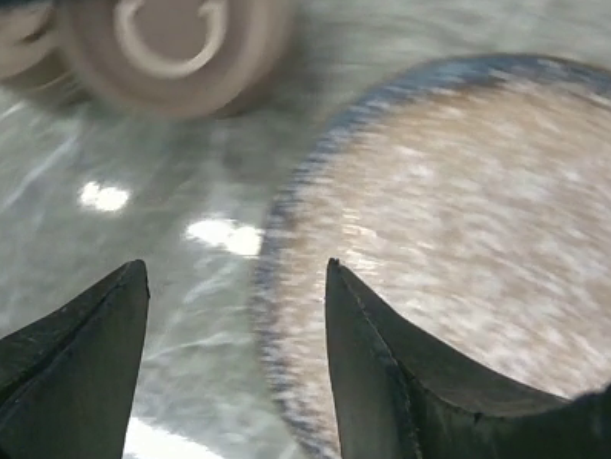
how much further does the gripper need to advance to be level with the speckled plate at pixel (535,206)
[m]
0.134 m
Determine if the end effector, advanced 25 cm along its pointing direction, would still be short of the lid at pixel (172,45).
no
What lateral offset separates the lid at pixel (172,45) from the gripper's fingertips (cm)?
left by 3.8 cm
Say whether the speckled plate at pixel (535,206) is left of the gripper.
no
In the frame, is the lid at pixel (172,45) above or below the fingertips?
above
